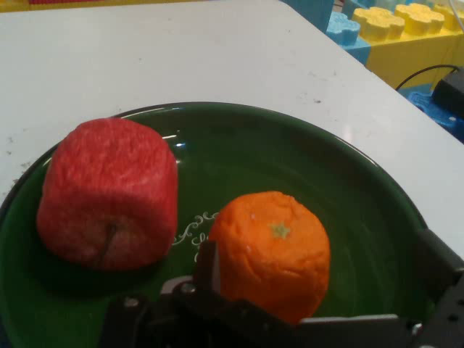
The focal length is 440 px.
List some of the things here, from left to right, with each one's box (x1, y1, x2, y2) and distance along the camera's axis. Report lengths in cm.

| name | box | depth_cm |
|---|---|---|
| dark green plate | [0, 103, 431, 348] | 30.3 |
| red toy apple | [37, 118, 178, 270] | 19.1 |
| orange toy fruit | [209, 191, 330, 323] | 19.0 |
| blue toy block | [326, 12, 370, 65] | 104.4 |
| yellow toy block | [353, 4, 463, 88] | 114.4 |
| blue toy block | [408, 92, 464, 144] | 79.1 |

